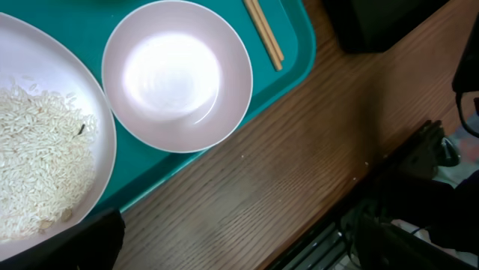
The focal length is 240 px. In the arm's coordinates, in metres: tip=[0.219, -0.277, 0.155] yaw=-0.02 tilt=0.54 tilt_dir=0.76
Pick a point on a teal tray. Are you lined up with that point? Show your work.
Teal tray: at (80, 22)
Where the gripper would land: (176, 157)
Offset right in the image ≈ -0.077 m
Offset up in the image ≈ 0.118 m
Image right, in the arm's axes = (cos(yaw), sin(yaw)) = (cos(-0.02), sin(-0.02)) = (1.000, -0.020)
Image up, in the arm's axes = (-sin(yaw), cos(yaw)) = (0.020, 1.000)
Move = offset right × image right + offset up × image up = -0.077 × (1.000, -0.020) + 0.118 × (0.020, 1.000) = (-0.075, 0.120) m
Goal = tip + move = (0.219, -0.277) + (-0.075, 0.120) = (0.144, -0.157) m
Length of the move = √((-0.075)² + 0.120²) = 0.142 m
Lined up (within 0.02 m)? 0.142 ≥ 0.02, so no
